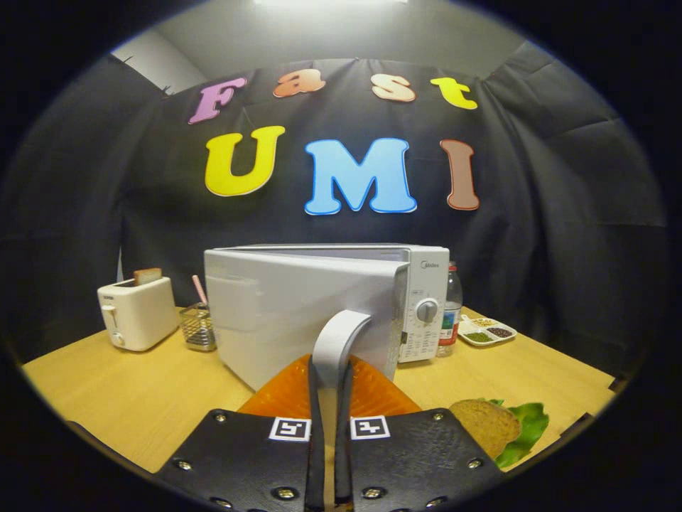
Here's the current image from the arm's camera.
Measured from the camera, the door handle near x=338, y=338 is 12.0 cm away.
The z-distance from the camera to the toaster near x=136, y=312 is 32.3 cm.
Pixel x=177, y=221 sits 70.1 cm from the camera.
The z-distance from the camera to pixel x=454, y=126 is 70.1 cm.
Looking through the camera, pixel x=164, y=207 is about 69.3 cm away.
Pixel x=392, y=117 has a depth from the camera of 70.4 cm.
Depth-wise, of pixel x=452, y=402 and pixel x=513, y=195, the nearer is pixel x=452, y=402.
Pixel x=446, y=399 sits 25.6 cm from the camera.
